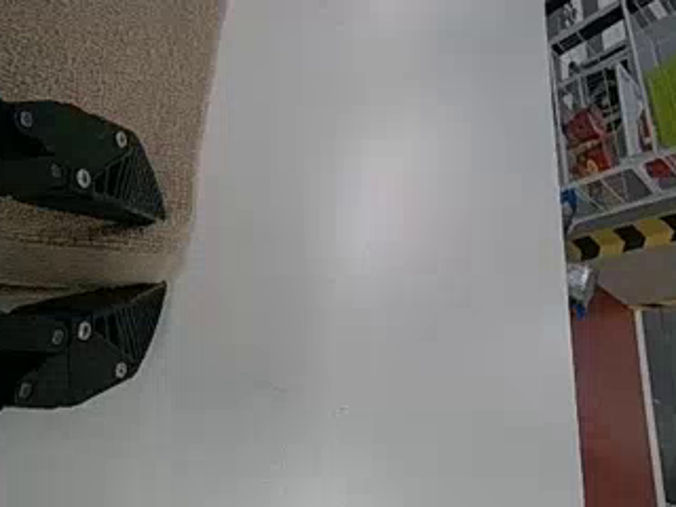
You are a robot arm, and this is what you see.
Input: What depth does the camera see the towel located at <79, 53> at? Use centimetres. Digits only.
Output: 19.8
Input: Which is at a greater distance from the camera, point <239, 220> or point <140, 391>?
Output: point <239, 220>
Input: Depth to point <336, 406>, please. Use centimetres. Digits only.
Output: 25.4
